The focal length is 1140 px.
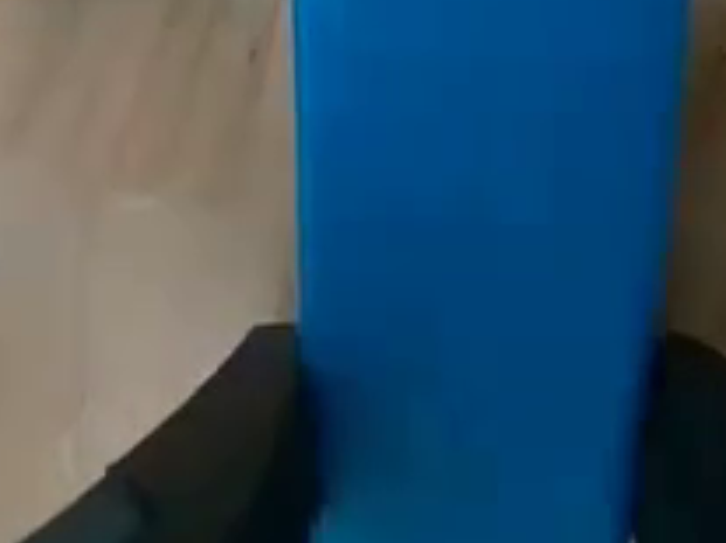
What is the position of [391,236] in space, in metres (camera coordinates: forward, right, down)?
(0.089, 0.002, -0.003)

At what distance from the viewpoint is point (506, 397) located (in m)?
0.093

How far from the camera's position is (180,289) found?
11.0 centimetres

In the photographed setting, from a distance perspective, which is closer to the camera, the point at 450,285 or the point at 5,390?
the point at 450,285

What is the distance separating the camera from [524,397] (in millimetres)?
93

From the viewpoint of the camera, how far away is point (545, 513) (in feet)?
0.317

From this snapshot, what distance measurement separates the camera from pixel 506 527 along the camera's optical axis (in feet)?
0.320

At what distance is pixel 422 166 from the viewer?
86mm

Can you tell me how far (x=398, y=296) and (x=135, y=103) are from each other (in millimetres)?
31

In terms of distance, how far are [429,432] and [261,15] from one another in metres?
0.038

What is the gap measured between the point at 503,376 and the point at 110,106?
0.043 meters

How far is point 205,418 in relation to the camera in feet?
0.274

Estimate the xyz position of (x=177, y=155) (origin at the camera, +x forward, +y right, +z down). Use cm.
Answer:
(10.4, -1.7, -1.1)

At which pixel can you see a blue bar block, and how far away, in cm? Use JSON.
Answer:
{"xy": [489, 285], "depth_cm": 8.9}

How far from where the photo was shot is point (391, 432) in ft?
0.311

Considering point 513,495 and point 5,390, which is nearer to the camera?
point 513,495

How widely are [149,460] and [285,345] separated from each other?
24 mm
